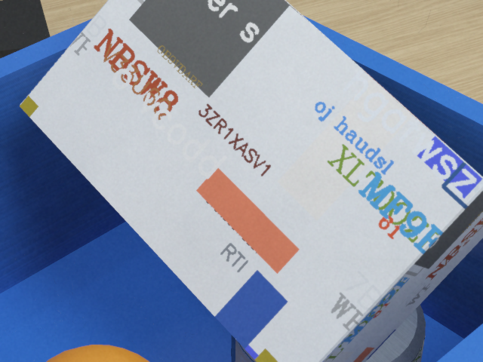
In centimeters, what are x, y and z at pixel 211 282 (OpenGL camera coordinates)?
(-1.1, -3.8, -43.2)

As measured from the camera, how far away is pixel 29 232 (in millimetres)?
557

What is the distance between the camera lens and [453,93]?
495mm

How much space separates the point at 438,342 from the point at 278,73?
17.5 centimetres

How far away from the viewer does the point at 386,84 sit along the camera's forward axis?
1.663 feet

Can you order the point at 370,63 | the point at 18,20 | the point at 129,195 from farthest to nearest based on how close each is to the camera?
1. the point at 18,20
2. the point at 370,63
3. the point at 129,195

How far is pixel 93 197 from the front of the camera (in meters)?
0.579

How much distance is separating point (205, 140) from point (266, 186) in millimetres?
31

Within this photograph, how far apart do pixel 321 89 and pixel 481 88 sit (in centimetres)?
31.7

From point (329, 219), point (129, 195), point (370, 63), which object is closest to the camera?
point (329, 219)

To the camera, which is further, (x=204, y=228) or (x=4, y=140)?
(x=4, y=140)

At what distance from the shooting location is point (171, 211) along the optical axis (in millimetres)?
443

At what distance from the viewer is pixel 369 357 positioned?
46.9cm

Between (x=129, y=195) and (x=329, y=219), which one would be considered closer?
(x=329, y=219)

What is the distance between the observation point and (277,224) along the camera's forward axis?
1.398 feet

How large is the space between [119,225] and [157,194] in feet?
0.531

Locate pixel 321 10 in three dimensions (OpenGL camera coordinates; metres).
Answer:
(0.055, 0.117, -0.795)

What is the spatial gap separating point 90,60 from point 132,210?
65 millimetres

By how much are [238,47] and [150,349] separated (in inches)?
6.43

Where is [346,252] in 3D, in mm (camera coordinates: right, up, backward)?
(38, -26, -415)

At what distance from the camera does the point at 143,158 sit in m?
0.450

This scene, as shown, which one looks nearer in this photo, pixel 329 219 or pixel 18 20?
pixel 329 219

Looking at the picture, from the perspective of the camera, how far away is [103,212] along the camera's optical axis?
59.0cm
